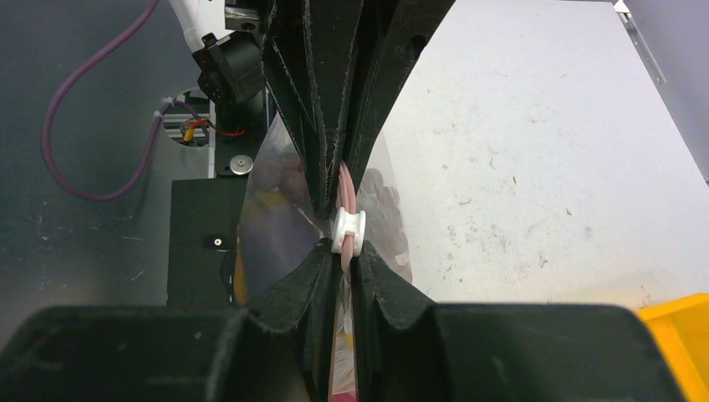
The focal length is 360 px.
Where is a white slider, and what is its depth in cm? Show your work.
Pixel: (348, 230)
Opposite edges: (334, 229), (363, 234)
Size in pixels = √((363 - 334)² + (234 - 229)²) = 29 px
Real size ≈ 1.0 cm
Distance from the camera = focal length · real size / size in pixels = 360 · 1.0 / 29 = 12.4 cm
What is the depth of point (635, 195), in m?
0.569
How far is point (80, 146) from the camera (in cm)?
46.3
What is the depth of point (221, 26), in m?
0.372
